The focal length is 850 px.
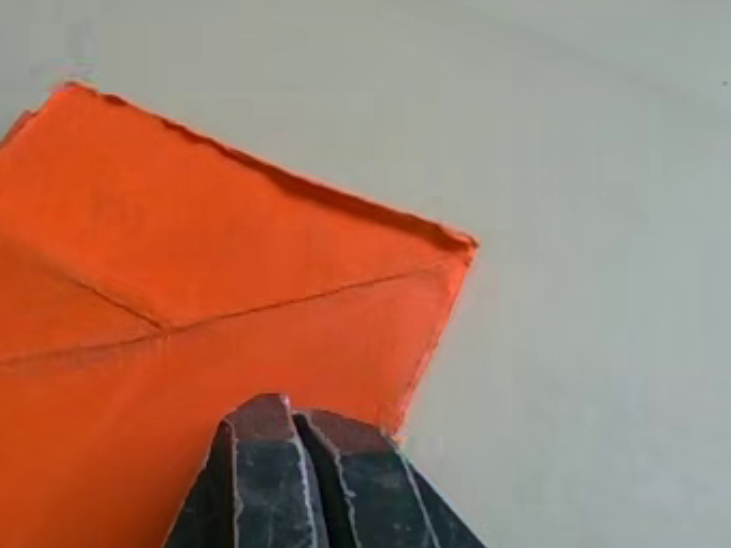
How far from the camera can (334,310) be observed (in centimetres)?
12.3

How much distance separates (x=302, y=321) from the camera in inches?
4.76

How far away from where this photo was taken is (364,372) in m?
0.117

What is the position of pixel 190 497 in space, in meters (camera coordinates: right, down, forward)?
(-0.017, 0.021, 0.078)

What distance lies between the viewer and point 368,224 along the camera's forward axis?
0.441 ft

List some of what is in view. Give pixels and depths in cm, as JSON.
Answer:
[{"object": "sheet", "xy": [46, 441], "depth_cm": 10.3}]

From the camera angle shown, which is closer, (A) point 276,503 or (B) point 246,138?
(A) point 276,503

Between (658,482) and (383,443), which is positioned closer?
(383,443)

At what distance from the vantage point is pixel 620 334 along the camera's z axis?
5.08 inches

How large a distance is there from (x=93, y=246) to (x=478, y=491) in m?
0.066

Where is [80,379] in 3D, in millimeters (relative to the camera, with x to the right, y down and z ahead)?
(-39, 14, 110)

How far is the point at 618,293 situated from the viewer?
0.439ft

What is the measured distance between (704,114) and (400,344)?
81 mm

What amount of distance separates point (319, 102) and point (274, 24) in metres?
0.025

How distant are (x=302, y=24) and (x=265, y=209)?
5.0 cm

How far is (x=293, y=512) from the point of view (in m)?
0.069

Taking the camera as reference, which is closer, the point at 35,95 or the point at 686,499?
the point at 686,499

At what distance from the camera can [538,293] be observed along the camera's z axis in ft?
0.431
